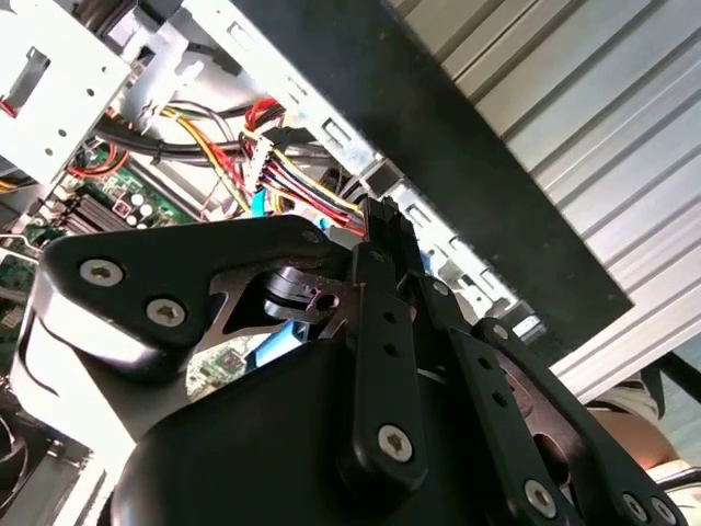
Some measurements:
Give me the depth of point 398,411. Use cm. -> 7.1 centimetres
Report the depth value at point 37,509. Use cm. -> 33.7 centimetres
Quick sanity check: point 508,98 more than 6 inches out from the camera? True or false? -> true
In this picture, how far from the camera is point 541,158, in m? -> 0.342 metres
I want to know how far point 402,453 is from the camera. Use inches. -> 2.5 inches
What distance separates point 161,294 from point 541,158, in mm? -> 337 millimetres
